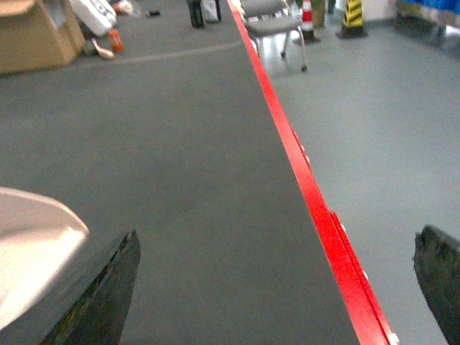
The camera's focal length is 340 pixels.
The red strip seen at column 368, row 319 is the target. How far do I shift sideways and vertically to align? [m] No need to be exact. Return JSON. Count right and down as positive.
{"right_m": 0.14, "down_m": 0.27}
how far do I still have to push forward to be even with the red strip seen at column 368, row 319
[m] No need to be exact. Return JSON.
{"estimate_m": 0.17}
